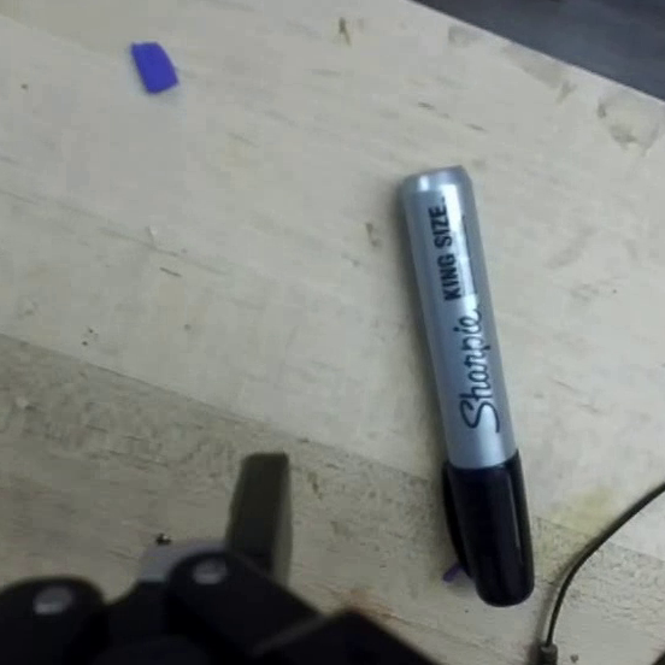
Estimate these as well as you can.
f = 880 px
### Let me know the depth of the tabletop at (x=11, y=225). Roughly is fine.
11 inches

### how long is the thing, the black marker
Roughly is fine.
5 inches

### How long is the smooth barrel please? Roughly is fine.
5 inches

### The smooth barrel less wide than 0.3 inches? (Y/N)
N

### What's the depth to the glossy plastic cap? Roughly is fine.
11 inches

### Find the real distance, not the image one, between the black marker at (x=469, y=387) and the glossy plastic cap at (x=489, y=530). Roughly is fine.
2 inches

